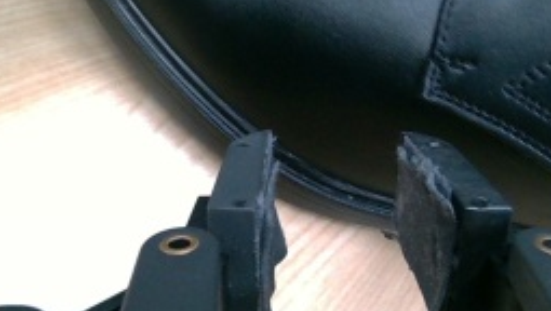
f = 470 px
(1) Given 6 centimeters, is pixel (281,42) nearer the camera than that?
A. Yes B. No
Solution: B
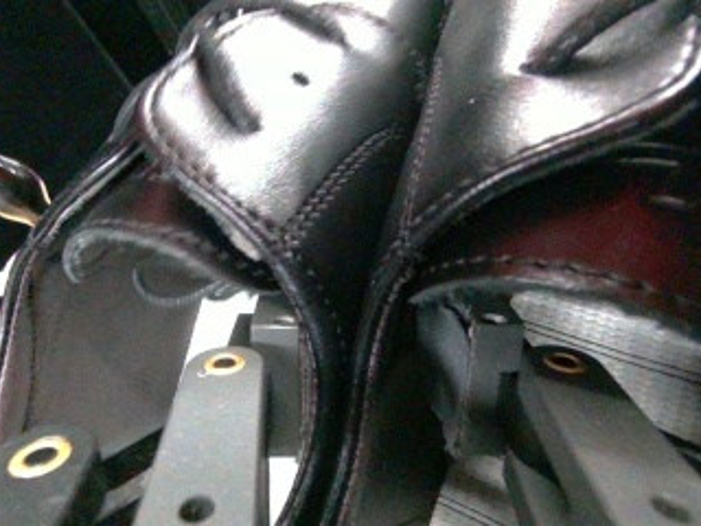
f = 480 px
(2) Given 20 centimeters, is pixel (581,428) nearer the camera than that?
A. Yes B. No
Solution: A
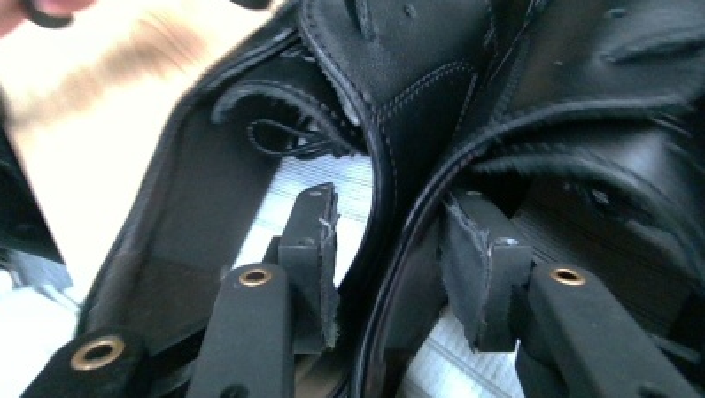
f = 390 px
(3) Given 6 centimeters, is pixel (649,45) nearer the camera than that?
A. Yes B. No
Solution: B
